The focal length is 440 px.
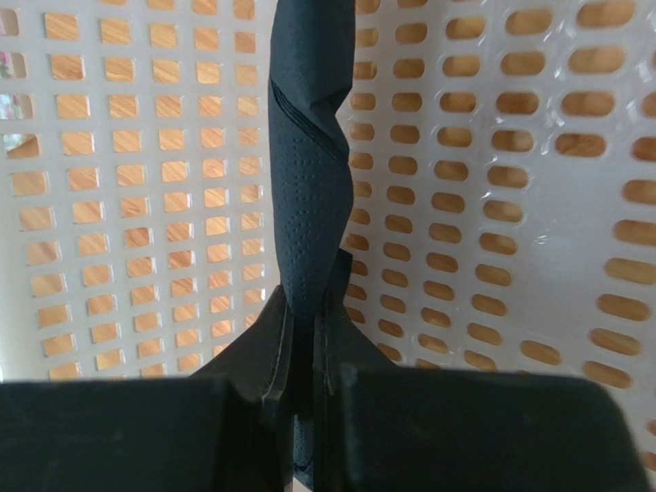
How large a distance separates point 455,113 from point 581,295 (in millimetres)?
59

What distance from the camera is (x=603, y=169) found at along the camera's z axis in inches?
4.23

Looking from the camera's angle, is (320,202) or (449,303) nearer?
(320,202)

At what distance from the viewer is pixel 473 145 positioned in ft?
0.412

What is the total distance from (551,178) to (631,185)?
0.017m

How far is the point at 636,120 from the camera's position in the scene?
3.99 inches

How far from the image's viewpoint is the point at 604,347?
0.386 feet

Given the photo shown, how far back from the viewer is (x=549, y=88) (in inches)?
4.35

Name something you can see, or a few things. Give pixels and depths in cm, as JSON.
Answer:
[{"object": "black paper napkin", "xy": [308, 185], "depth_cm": 10.7}]

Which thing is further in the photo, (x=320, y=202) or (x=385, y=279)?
(x=385, y=279)

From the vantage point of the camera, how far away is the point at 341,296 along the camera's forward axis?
0.420 feet

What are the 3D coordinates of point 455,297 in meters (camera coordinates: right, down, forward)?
(0.040, 0.016, 0.141)

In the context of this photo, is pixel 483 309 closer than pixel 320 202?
No

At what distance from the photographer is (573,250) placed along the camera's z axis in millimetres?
116

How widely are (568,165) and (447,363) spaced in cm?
7.3

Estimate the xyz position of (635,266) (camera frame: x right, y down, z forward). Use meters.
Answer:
(0.073, 0.005, 0.109)

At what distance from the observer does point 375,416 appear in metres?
0.032

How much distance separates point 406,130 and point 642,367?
89mm
